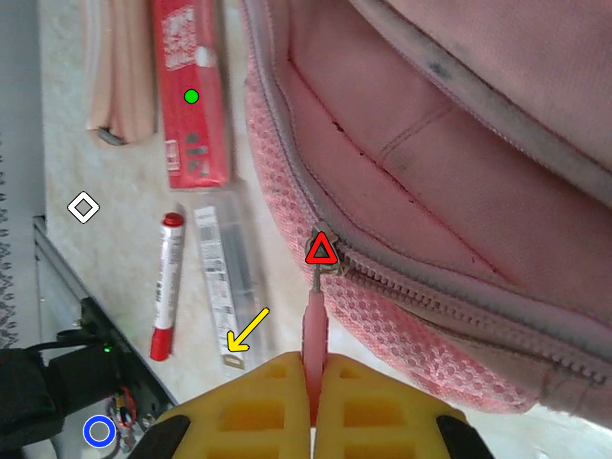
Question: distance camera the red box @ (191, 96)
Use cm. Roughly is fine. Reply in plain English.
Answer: Maybe 26 cm.

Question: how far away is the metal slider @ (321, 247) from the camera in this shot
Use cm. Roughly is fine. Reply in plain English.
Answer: That's 11 cm.

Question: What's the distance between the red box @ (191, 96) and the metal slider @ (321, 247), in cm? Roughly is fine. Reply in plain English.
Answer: About 19 cm.

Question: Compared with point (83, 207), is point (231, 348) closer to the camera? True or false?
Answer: True.

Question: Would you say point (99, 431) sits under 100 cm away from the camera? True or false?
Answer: True.

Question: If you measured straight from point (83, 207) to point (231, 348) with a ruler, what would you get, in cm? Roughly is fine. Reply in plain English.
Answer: About 31 cm apart.

